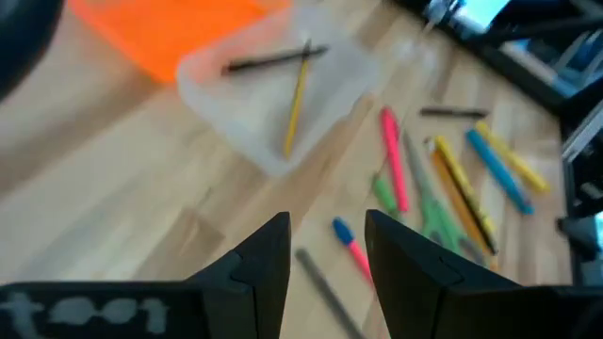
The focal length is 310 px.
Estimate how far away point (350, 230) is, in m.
0.277
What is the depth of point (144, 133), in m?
0.255
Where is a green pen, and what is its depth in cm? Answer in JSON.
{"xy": [382, 189], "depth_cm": 31.5}
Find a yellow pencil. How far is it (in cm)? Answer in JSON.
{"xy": [515, 163], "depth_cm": 44.3}
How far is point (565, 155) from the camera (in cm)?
52.0
